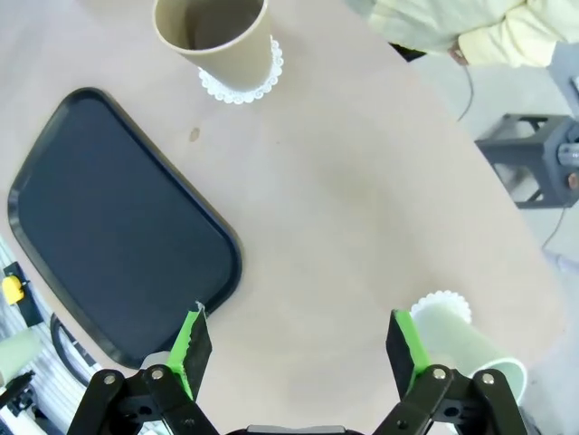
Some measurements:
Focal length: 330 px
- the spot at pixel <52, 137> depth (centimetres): 35.6
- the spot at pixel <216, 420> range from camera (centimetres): 42.2
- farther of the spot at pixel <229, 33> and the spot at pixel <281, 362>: spot at pixel <281, 362>
